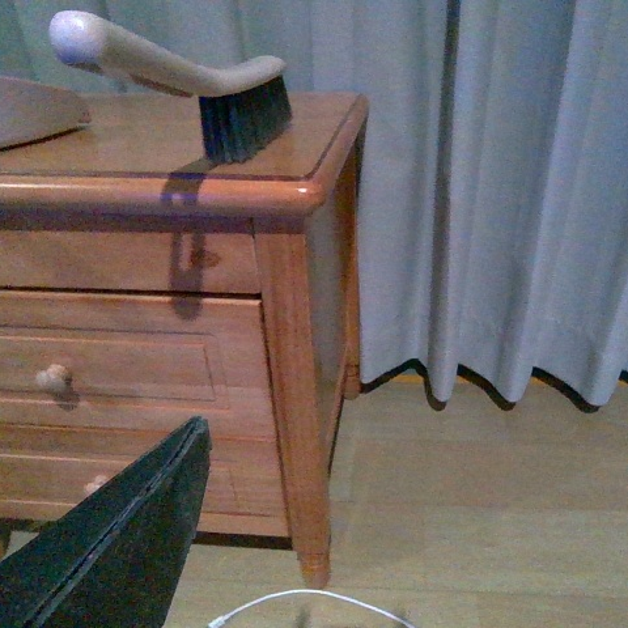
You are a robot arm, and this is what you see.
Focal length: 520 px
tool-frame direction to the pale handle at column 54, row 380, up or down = down
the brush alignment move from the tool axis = 5 inches left and 1 inch up
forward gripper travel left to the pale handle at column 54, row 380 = 11 inches
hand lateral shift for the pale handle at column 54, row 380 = 11 inches left
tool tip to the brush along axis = 14 inches
